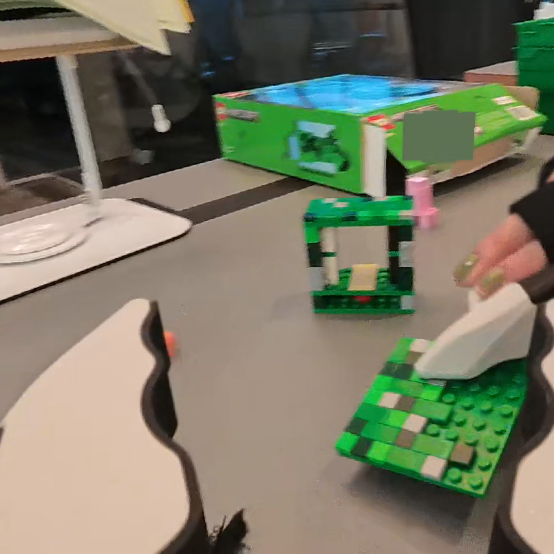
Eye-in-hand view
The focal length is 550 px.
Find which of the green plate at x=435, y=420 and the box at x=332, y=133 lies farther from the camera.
The box, I'd say.
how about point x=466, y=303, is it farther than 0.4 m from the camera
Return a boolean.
False
